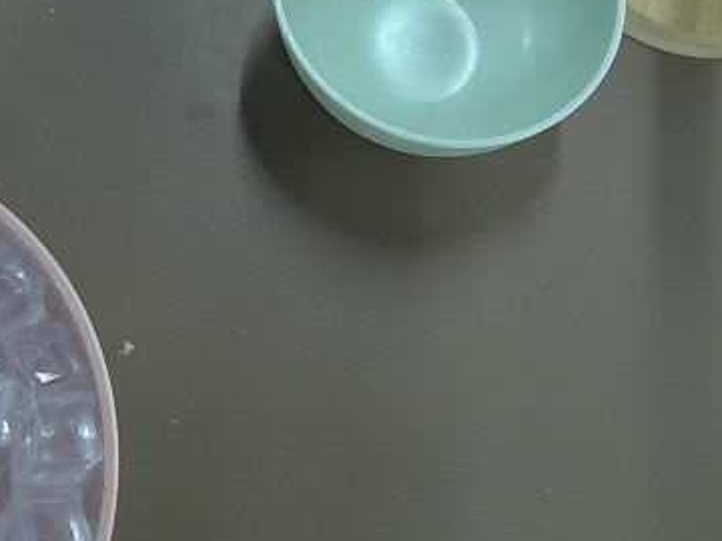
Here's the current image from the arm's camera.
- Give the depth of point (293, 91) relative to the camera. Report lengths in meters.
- 0.386 meters
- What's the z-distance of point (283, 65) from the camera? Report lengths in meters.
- 0.388 meters
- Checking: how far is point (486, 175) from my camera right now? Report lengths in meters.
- 0.392 meters
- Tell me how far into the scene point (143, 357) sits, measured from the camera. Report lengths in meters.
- 0.354 meters
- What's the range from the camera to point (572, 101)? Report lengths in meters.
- 0.342 meters
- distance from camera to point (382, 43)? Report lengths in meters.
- 0.386 meters
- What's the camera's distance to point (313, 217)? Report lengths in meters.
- 0.376 meters
